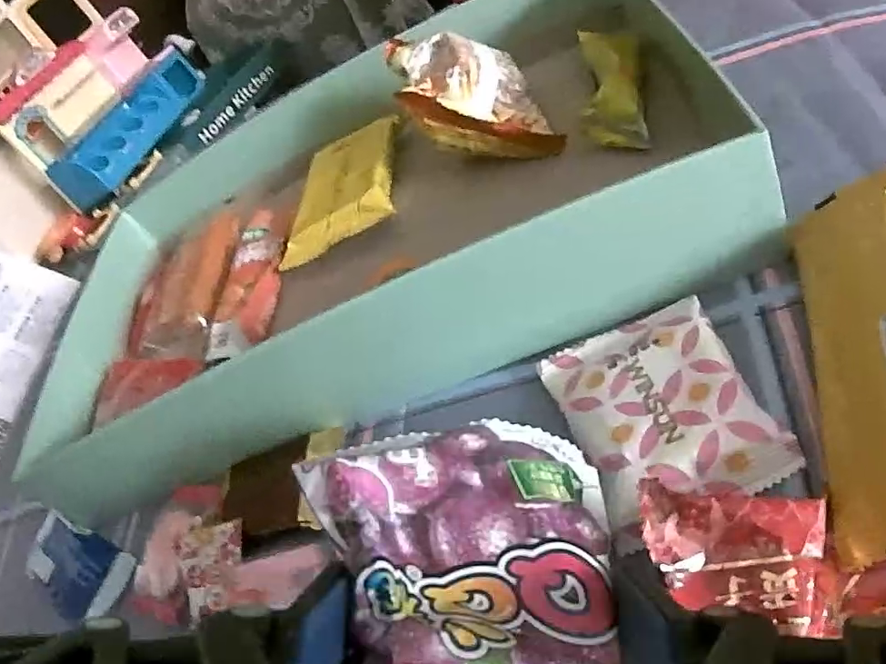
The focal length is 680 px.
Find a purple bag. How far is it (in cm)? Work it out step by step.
Pixel: (473, 543)
Edges: (355, 604), (610, 575)
Apparent span = √((610 - 355)² + (604 - 575)²) = 257 px
True span ≈ 4.9 cm
Distance from the camera = focal length × true span / apparent span = 680 × 4.9 / 257 = 13.0 cm
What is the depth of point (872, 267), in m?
0.175
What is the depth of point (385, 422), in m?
0.270
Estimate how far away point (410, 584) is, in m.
0.126
